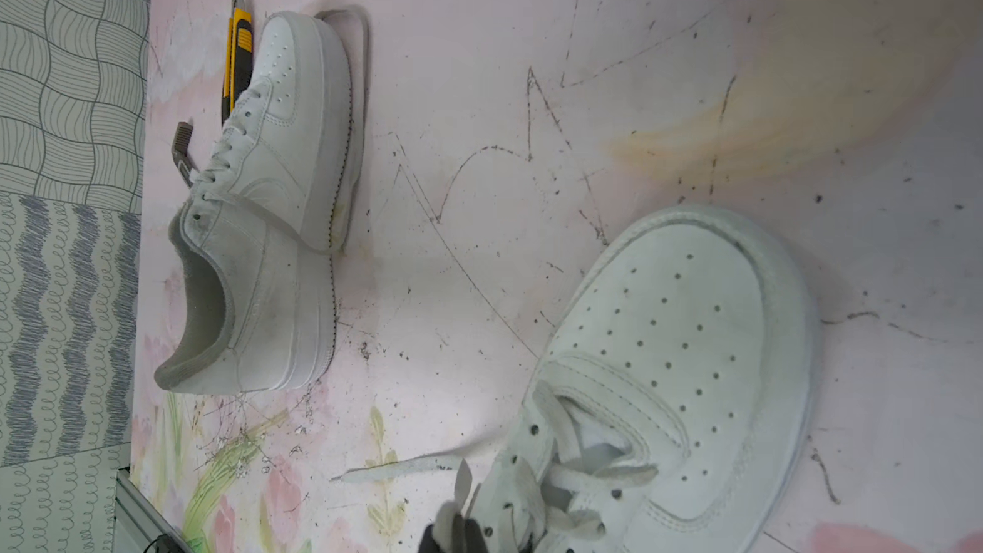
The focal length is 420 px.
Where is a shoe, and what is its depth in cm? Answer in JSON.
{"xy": [630, 491], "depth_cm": 14.4}
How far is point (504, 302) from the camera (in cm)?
24.9
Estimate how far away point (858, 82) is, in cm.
15.8
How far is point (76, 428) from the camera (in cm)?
64.2
